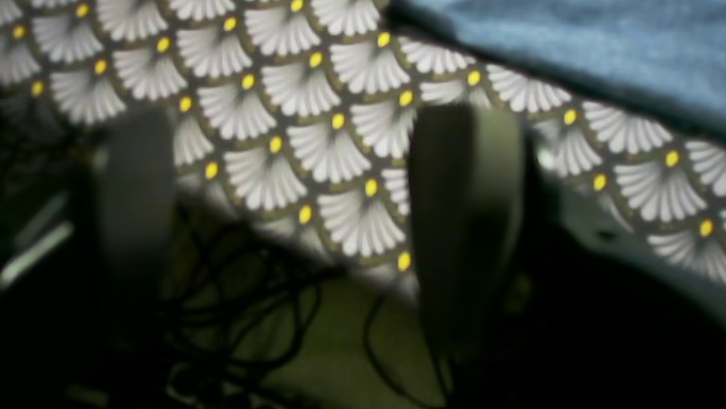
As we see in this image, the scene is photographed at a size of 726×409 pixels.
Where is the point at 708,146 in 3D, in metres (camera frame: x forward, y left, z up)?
(0.233, -0.129, 0.022)

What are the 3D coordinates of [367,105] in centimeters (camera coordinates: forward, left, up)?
(22.7, -0.1, 3.9)

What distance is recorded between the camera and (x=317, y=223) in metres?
0.21

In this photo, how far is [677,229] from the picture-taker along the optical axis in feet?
0.74

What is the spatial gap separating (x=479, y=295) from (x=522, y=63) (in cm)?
16.9

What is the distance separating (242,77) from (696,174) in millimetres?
176

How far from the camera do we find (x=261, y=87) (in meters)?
0.23

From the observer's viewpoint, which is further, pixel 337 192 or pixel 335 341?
pixel 335 341

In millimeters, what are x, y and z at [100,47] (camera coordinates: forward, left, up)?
(224, 107, 64)

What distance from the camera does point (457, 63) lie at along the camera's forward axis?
0.23m

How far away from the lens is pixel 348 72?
23.0cm

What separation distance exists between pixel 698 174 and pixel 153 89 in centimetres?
21.0

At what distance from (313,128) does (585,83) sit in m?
0.11

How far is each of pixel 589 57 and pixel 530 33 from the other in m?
0.03

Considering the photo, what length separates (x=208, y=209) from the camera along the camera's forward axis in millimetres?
214

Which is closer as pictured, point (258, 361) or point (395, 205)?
point (395, 205)

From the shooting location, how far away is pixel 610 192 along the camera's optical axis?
0.741 ft

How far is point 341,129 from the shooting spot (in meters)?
0.22

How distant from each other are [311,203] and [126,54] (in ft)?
0.32

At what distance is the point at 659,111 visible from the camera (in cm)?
23.5
